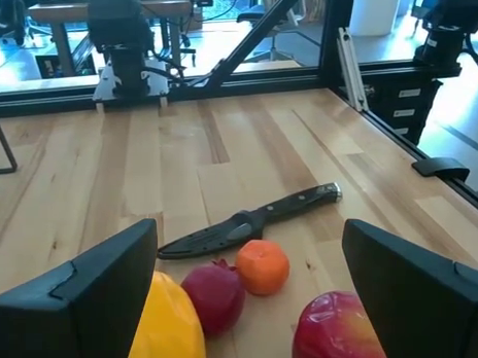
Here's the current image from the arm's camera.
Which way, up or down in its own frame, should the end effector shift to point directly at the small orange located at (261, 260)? down
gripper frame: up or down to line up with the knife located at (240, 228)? down
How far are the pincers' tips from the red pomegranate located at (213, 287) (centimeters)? 13.1 cm
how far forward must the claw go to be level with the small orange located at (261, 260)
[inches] 4.7 in
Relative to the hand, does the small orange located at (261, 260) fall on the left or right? right
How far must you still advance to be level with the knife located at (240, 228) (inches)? 6.8 in
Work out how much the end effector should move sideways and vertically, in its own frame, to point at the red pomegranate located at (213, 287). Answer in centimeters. 1.9 cm left, 9.3 cm down
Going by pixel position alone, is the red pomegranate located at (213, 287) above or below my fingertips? below
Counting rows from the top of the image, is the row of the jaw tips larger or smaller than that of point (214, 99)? larger
